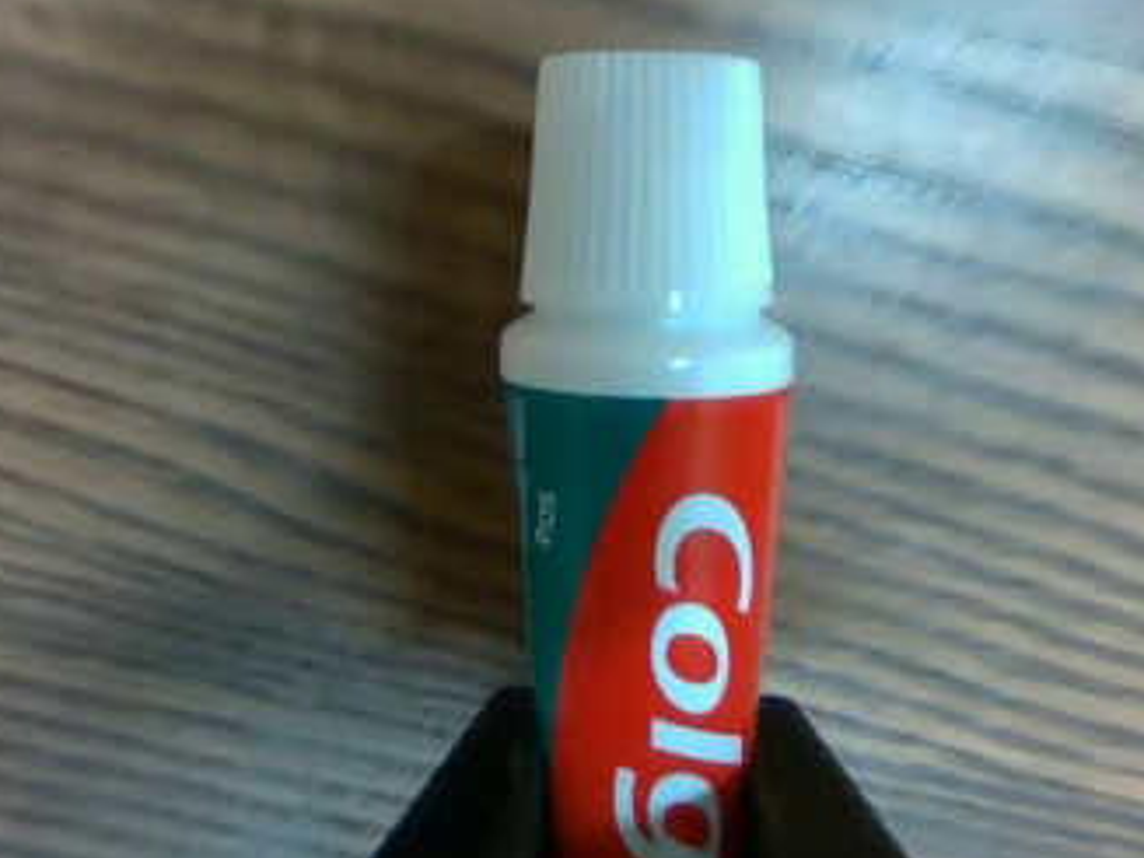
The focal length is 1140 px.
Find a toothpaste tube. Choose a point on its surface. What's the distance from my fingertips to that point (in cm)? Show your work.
Where the fingertips would meet: at (640, 739), depth: about 9.5 cm
Toothpaste tube: at (641, 355), depth: about 7.9 cm
Forward = object depth - fingertip depth = 7.9 - 9.5 = -1.6 cm
Right of the fingertips: about 0.0 cm
Down from the fingertips: about -3.2 cm
Distance = sqrt(forward^2 + right^2 + down^2) = sqrt((-1.6)^2 + 0.0^2 + (-3.2)^2) = 3.6 cm
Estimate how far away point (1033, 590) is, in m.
0.116
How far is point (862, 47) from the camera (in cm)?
11.0
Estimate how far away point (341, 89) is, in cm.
10.8
